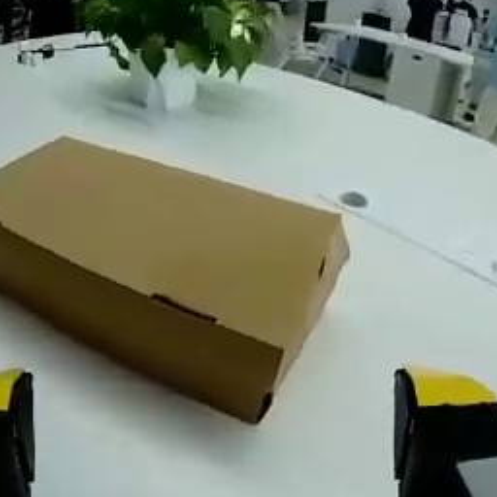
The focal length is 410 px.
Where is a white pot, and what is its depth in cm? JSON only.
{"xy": [175, 88], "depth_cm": 79.2}
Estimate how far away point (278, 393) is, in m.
0.27
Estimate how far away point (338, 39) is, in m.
4.33
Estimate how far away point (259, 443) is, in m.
0.23
